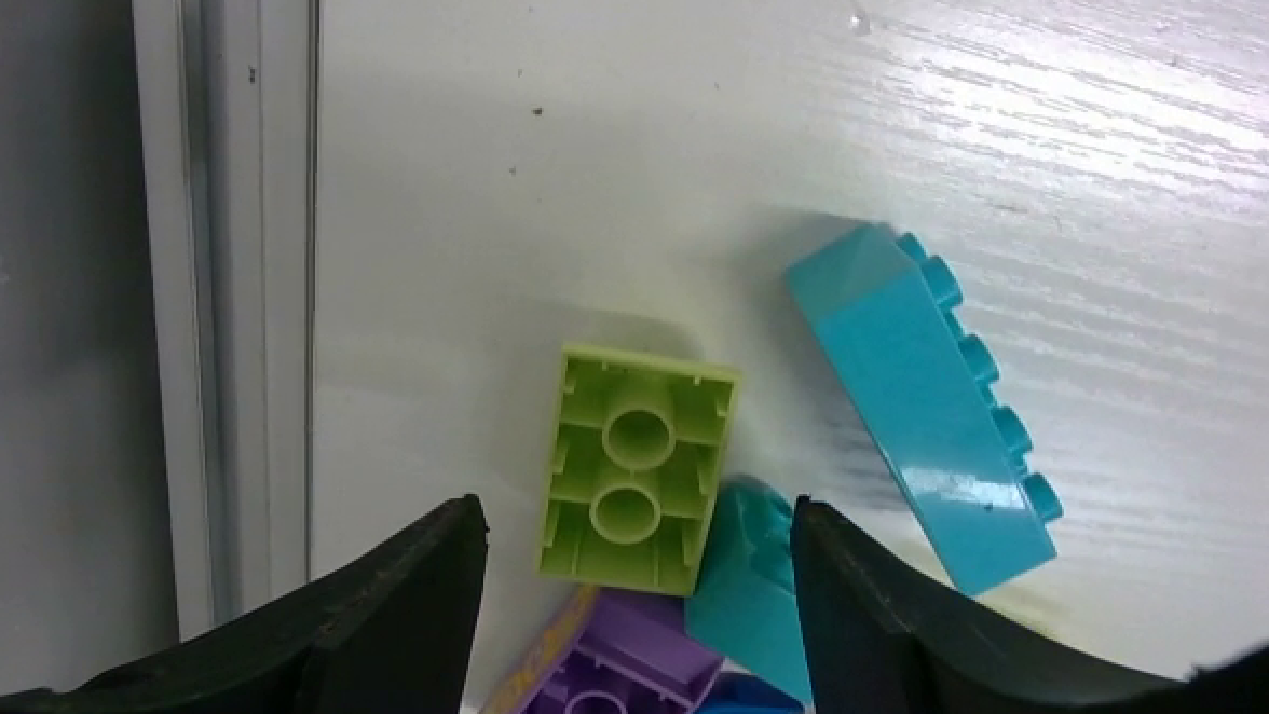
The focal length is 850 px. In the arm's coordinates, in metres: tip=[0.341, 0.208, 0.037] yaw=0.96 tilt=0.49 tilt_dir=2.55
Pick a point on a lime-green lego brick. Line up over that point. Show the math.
Lime-green lego brick: pixel (644, 423)
Where the gripper would land: (636, 501)
Offset right in the image ≈ 0.002 m
Offset up in the image ≈ 0.013 m
Image right, in the arm's axes = (cos(yaw), sin(yaw)) = (cos(0.96), sin(0.96)) = (0.574, 0.819)
Image up, in the arm's axes = (-sin(yaw), cos(yaw)) = (-0.819, 0.574)
Move = offset right × image right + offset up × image up = 0.002 × (0.574, 0.819) + 0.013 × (-0.819, 0.574) = (-0.009, 0.009) m
Goal = tip + move = (0.341, 0.208) + (-0.009, 0.009) = (0.332, 0.217) m
Distance to move = √((-0.009)² + 0.009²) = 0.013 m
Lined up before the move (within 0.02 m)? 0.013 < 0.02, so yes
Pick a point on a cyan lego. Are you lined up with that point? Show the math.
Cyan lego: pixel (877, 300)
Where the gripper would land: (636, 501)
Offset right in the image ≈ 0.039 m
Offset up in the image ≈ 0.039 m
Image right, in the arm's axes = (cos(yaw), sin(yaw)) = (cos(0.96), sin(0.96)) = (0.574, 0.819)
Image up, in the arm's axes = (-sin(yaw), cos(yaw)) = (-0.819, 0.574)
Move = offset right × image right + offset up × image up = 0.039 × (0.574, 0.819) + 0.039 × (-0.819, 0.574) = (-0.010, 0.054) m
Goal = tip + move = (0.341, 0.208) + (-0.010, 0.054) = (0.331, 0.262) m
Distance to move = √((-0.010)² + 0.054²) = 0.055 m
Lined up (within 0.02 m)? 0.055 ≥ 0.02, so no
